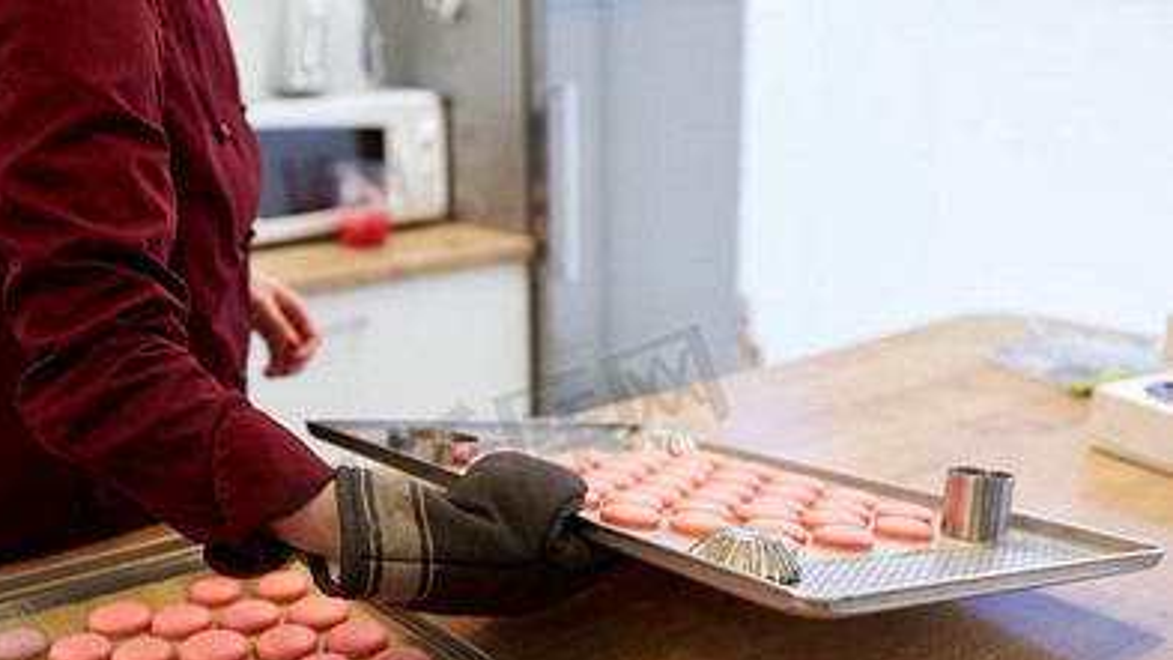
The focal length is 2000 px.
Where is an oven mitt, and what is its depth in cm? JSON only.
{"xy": [464, 539], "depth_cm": 150.0}
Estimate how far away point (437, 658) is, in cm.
156.8
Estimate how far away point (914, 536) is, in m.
1.635
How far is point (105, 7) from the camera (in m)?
1.433
